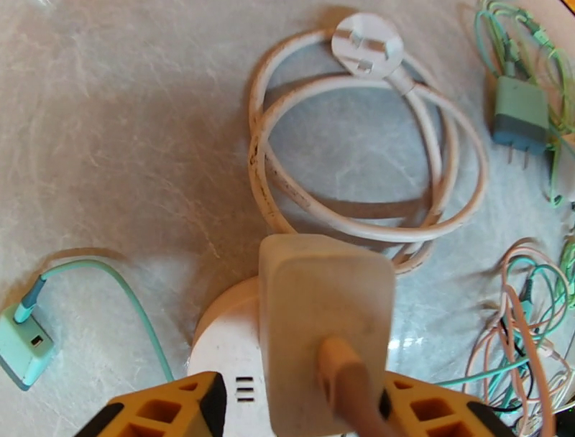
lateral gap from the jaws to the plug near (522, 110) (metres; count right as positive) = 0.148
TCP approach offset of the plug near (522, 110) (metres) = 0.096
